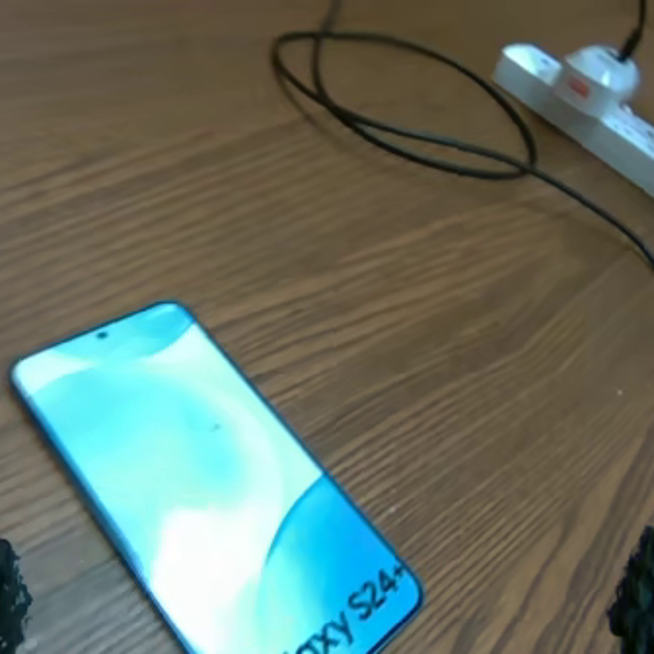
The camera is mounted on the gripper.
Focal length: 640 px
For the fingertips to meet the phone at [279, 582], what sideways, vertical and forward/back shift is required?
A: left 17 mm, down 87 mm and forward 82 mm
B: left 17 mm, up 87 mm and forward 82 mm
A: left 17 mm, down 87 mm and forward 82 mm
